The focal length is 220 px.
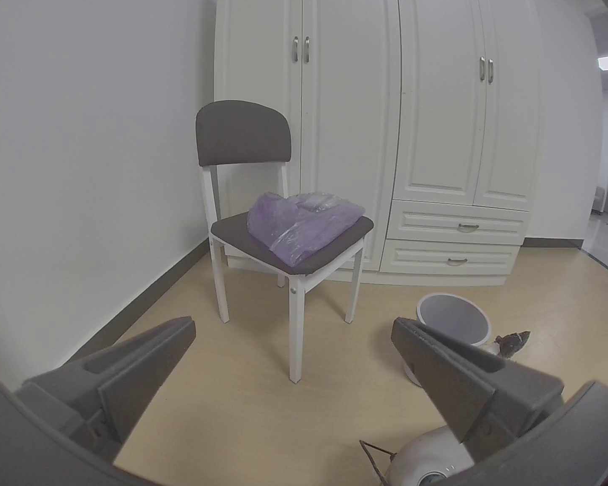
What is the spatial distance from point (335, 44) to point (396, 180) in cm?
61.0

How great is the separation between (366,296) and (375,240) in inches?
10.56

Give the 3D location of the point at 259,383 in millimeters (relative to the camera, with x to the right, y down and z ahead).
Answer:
(-131, 437, 610)

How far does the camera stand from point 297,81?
723mm

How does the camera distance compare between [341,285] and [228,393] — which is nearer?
[228,393]

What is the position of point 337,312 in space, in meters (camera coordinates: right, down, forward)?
(0.140, 0.297, 0.914)

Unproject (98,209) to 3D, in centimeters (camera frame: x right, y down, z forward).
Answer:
(-68.1, -9.0, 54.0)

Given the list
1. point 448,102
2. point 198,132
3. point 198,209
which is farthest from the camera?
point 198,209

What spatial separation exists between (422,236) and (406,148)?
404mm

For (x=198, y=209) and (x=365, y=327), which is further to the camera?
(x=198, y=209)

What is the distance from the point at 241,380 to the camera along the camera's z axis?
0.61 m

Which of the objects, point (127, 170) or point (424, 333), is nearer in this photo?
point (424, 333)

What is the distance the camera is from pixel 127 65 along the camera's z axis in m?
0.47

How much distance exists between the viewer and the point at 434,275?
3.374 ft

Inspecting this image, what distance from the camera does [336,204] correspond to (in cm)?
66.7

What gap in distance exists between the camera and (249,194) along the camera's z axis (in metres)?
0.96

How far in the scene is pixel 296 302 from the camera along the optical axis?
0.48 meters

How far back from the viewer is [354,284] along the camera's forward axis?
30.58 inches

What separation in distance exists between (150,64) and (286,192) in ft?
2.59

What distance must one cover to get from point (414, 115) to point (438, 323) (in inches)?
30.55

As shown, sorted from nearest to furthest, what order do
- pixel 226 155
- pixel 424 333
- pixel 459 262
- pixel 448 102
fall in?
pixel 424 333 < pixel 226 155 < pixel 448 102 < pixel 459 262

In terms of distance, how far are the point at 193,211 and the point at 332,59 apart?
3.345ft

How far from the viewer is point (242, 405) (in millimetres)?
539
